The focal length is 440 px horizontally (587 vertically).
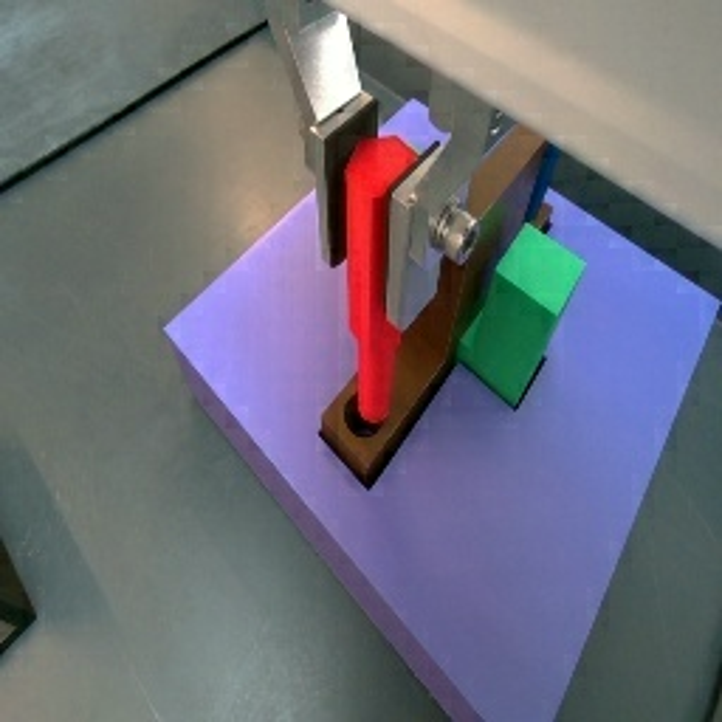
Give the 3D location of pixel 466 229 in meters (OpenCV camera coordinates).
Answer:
(0.029, -0.025, 0.111)

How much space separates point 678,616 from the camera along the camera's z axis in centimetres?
23.5

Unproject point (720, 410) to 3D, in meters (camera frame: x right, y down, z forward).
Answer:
(0.243, 0.025, 0.288)

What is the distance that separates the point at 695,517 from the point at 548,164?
0.179 metres

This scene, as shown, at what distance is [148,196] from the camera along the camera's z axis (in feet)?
1.207

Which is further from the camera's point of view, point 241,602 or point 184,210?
point 184,210

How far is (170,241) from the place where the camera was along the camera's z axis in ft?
1.136

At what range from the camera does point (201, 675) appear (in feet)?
0.723

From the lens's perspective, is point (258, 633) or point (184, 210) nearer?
point (258, 633)

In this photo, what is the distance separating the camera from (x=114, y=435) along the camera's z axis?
27.6cm

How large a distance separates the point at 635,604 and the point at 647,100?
247 millimetres

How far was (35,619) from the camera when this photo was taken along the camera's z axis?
9.06 inches

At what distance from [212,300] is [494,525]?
0.176 m

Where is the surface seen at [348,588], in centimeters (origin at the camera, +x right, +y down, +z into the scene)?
(-0.2, 9.0, 23.1)

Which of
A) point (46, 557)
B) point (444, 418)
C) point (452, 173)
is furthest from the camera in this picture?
point (46, 557)

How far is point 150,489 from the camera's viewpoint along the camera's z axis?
10.27 inches

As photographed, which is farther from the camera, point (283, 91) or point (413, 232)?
point (283, 91)

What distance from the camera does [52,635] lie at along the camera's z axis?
227mm

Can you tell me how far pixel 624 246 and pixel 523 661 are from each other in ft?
0.667

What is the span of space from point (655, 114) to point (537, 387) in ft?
0.610

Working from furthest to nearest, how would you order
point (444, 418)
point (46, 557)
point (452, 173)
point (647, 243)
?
1. point (647, 243)
2. point (46, 557)
3. point (444, 418)
4. point (452, 173)

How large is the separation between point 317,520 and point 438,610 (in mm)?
60

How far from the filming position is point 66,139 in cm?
38.7
